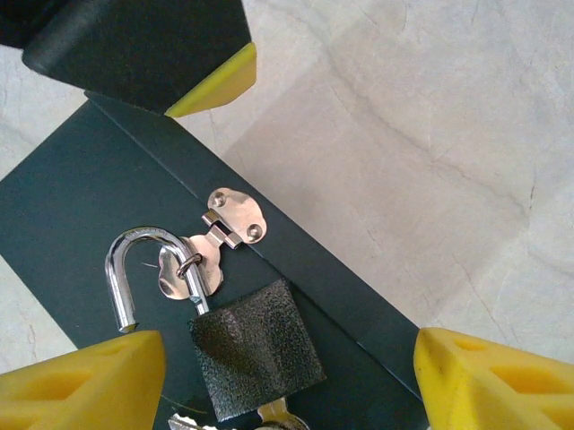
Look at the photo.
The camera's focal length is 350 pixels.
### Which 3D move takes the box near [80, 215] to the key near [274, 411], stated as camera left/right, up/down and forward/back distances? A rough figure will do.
7 centimetres to the right, 5 centimetres down, 3 centimetres back

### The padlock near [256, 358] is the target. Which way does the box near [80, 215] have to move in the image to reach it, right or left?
Right

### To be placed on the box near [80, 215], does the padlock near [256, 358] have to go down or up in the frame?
Up

